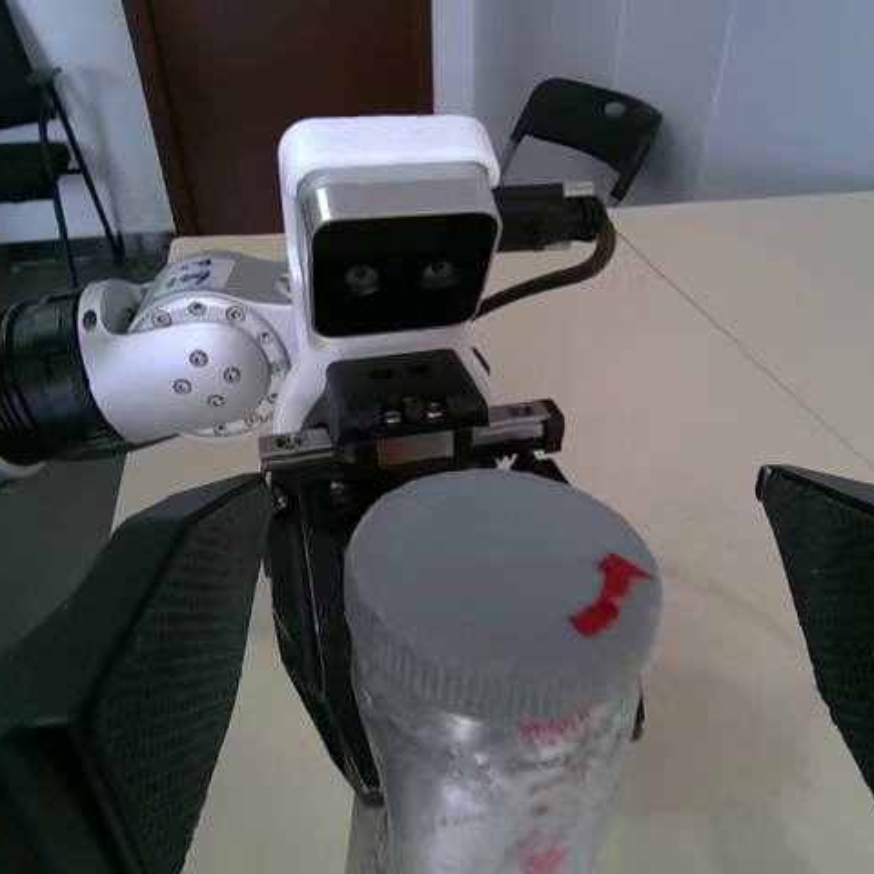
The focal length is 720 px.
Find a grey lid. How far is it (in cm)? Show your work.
Position in the image: (472, 565)
Edges: (346, 588), (660, 599)
Span in pixels = √((660 - 346)² + (599 - 588)²) = 314 px
Actual span ≈ 4.1 cm
Distance = focal length · actual span / span in pixels = 720 · 4.1 / 314 = 9.4 cm
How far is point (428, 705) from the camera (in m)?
0.083
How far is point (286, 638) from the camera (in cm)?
14.7
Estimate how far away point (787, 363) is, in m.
0.482
